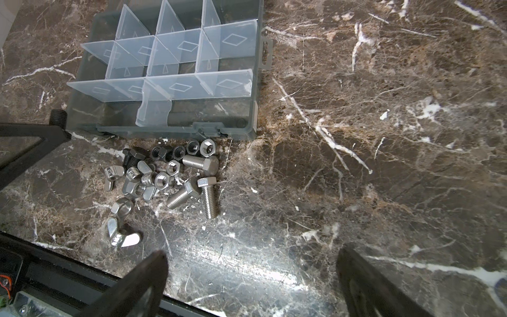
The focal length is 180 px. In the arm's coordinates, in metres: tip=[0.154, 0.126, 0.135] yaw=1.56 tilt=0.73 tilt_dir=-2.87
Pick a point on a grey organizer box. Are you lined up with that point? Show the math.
Grey organizer box: at (201, 103)
Going straight down, the gripper lands at: (278, 225)
Gap right in the picture ≈ -0.111 m
Gap up in the picture ≈ 0.166 m
Picture right, in the arm's axes = (cos(yaw), sin(yaw)) = (cos(1.56), sin(1.56)) = (0.011, 1.000)
Picture up, in the arm's axes = (-sin(yaw), cos(yaw)) = (-1.000, 0.011)
Move = gap right × picture right + gap up × picture up = -0.111 × (0.011, 1.000) + 0.166 × (-1.000, 0.011) = (-0.167, -0.109) m
Goal = tip + move = (0.154, 0.126) + (-0.167, -0.109) = (-0.013, 0.017) m
Distance to move = √((-0.167)² + (-0.109)²) = 0.199 m
Lined up (within 0.02 m)? 0.199 ≥ 0.02, so no
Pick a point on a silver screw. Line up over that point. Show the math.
Silver screw: at (205, 183)
Going straight down, the gripper lands at: (278, 225)
Gap right in the picture ≈ -0.087 m
Gap up in the picture ≈ 0.049 m
Picture right, in the arm's axes = (cos(yaw), sin(yaw)) = (cos(1.56), sin(1.56)) = (0.011, 1.000)
Picture up, in the arm's axes = (-sin(yaw), cos(yaw)) = (-1.000, 0.011)
Move = gap right × picture right + gap up × picture up = -0.087 × (0.011, 1.000) + 0.049 × (-1.000, 0.011) = (-0.050, -0.086) m
Goal = tip + move = (0.154, 0.126) + (-0.050, -0.086) = (0.104, 0.040) m
Distance to move = √((-0.050)² + (-0.086)²) = 0.099 m
Lined up to begin with (within 0.02 m)? 0.099 ≥ 0.02, so no
